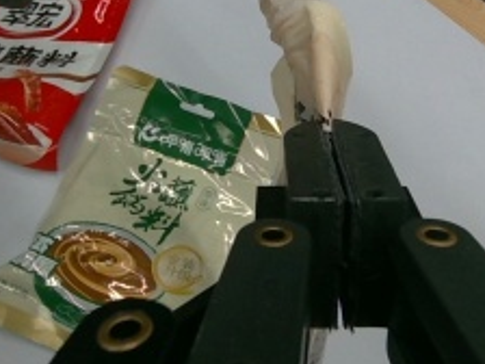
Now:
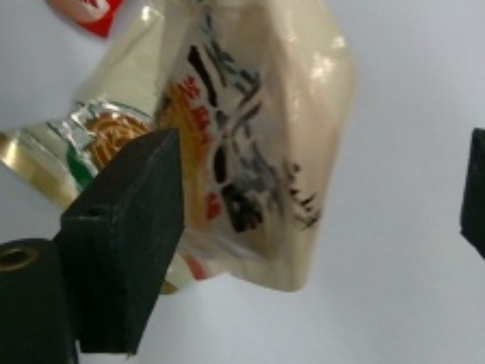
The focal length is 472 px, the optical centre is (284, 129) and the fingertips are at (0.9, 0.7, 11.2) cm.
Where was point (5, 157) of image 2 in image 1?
out of view
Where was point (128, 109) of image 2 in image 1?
[87, 224]
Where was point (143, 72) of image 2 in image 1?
[96, 187]
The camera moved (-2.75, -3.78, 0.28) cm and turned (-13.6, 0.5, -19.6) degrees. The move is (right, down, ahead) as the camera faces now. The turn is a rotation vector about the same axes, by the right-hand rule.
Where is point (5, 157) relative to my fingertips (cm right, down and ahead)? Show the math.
Match in image 1: out of view, so can't triangulate
Estimated depth ≈ 23.9 cm
Right of the camera ≈ -14.3 cm
Down from the camera ≈ 1.4 cm
Offset = (right, down, depth) - fingertips = (-14.3, 1.4, 23.9) - (0.9, 0.7, 11.2) = (-15.2, 0.7, 12.7) cm
Is that point where the fingertips would close? no
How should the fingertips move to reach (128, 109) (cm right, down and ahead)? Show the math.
Match in image 1: (87, 224)
Lens distortion: small
Corrected for the turn = (87, 224) rotated by (13.6, -0.5, 19.6) degrees = (81, 41)
Shift in y = 41 - 109 = -68 px
Pixels from centre = 41 - 129 = -88 px
Depth = (focal length · move down - pixels from centre · move ahead) / shift = (472 · (-3.78) - (-88) · 0.28) / (-68) = (-1784.16 - (-24.64)) / (-68) = -1759.52 / (-68) = 25.9 cm
Right of the camera = (x - centre x) · depth / focal length = (128 - 284) · 25.9 / 472 = -8.6 cm
Down from the camera = (y - centre y) · depth / focal length = (109 - 129) · 25.9 / 472 = -1.1 cm
Offset = (right, down, depth) - fingertips = (-8.6, -1.1, 25.9) - (0.9, 0.7, 11.2) = (-9.5, -1.8, 14.7) cm
Is that point where the fingertips would close? no
